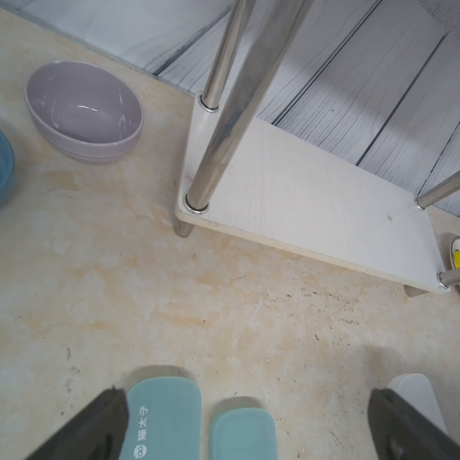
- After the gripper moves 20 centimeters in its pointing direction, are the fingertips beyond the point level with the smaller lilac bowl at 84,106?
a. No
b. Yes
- a
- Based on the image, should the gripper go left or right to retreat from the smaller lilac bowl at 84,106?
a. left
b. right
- b
